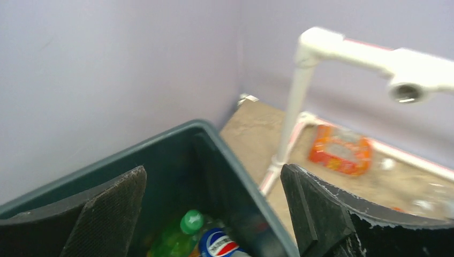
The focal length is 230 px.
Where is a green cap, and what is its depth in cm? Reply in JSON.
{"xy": [191, 223], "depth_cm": 42.1}
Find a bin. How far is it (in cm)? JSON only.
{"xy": [199, 179], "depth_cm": 39.8}
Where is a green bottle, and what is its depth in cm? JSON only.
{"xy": [175, 243], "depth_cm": 42.4}
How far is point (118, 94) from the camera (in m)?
0.38
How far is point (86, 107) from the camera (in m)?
0.34
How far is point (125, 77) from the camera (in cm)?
37.3
